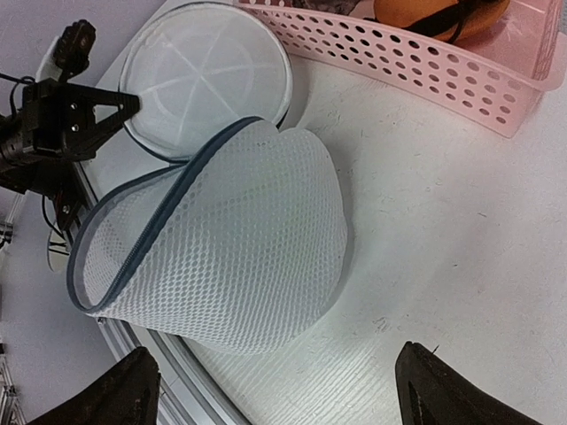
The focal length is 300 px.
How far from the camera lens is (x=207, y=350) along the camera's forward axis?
25.7 cm

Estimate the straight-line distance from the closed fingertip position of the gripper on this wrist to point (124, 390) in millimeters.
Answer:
51

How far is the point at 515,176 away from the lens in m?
0.186

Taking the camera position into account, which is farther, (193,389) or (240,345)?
(193,389)

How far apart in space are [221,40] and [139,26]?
0.443 metres

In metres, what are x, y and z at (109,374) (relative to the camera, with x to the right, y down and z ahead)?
(-0.049, 0.047, 0.071)

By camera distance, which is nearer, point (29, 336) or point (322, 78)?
point (322, 78)

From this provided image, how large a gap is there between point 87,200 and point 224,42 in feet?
1.025

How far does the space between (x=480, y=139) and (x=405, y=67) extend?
0.084 metres

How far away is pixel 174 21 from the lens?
0.744ft

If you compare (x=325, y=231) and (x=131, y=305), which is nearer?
(x=131, y=305)

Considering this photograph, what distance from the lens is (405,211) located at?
0.219 meters

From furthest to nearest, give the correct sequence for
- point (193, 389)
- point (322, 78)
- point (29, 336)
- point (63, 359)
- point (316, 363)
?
point (29, 336), point (63, 359), point (322, 78), point (193, 389), point (316, 363)

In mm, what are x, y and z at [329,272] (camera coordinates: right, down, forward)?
(34, 39, 196)

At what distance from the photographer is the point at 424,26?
20.2 centimetres

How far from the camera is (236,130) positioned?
15.4cm

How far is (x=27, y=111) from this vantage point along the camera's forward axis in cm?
19.3

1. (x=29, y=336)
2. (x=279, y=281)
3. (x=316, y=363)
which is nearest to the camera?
(x=279, y=281)

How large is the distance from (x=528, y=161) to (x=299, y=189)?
0.189m

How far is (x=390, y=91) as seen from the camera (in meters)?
0.249

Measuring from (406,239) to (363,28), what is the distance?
6.33 inches

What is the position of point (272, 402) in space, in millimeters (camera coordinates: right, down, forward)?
(-4, 157, 220)

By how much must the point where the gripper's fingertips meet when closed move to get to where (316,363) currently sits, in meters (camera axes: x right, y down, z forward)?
(0.030, 0.065, 0.122)

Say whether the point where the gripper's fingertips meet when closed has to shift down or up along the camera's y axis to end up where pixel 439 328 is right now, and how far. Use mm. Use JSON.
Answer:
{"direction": "down", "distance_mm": 31}

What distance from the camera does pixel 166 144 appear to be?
0.827ft

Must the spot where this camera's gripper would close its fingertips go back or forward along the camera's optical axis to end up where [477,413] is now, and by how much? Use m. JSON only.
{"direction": "back", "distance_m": 0.044}

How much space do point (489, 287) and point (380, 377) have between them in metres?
0.103
